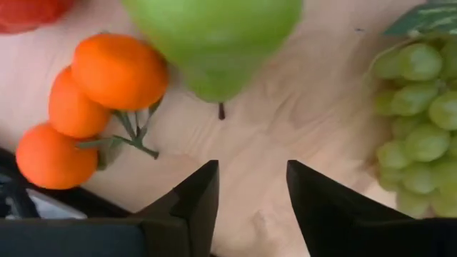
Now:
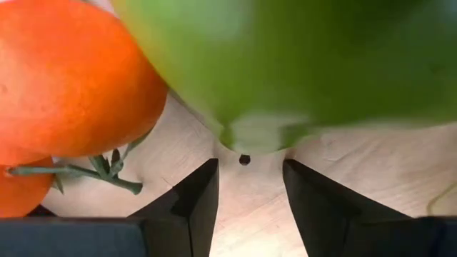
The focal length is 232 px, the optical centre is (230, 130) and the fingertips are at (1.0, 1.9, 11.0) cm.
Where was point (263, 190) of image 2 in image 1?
[240, 136]
